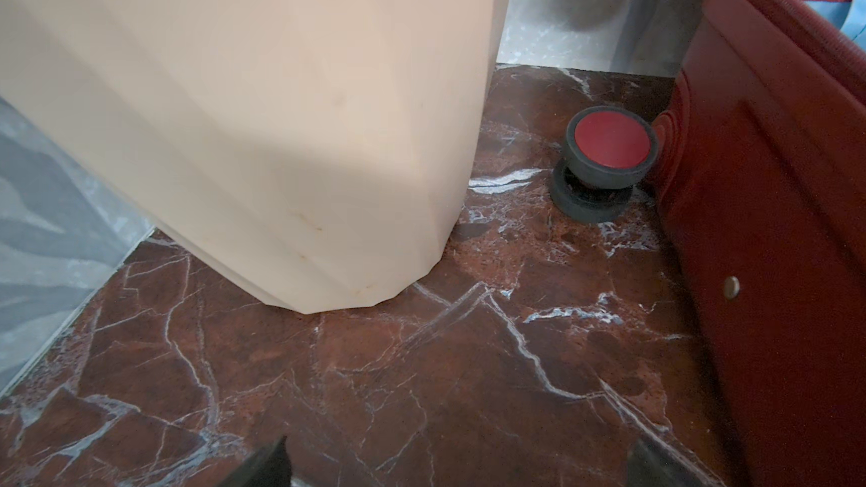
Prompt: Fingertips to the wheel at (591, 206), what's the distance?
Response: About 18 centimetres.

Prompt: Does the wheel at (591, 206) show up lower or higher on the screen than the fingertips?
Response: Higher.

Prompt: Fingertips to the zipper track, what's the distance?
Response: About 16 centimetres.

